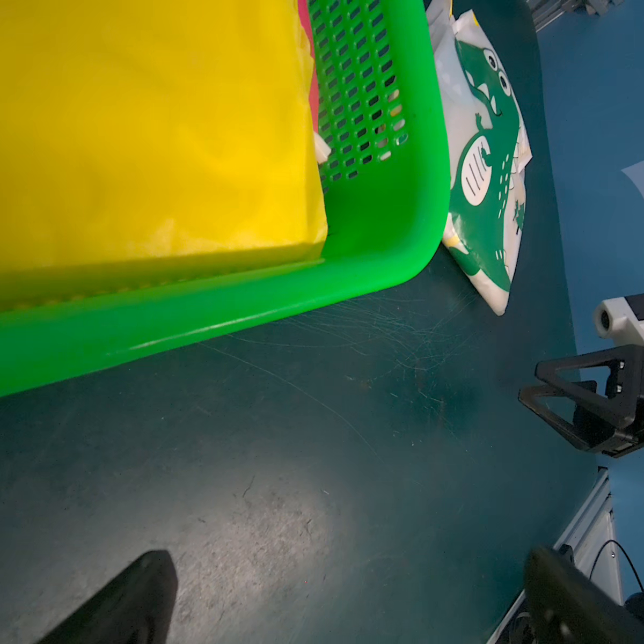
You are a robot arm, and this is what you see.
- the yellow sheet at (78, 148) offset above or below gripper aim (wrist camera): up: 9 cm
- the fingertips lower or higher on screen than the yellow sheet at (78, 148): lower
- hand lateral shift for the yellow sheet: left: 8 cm
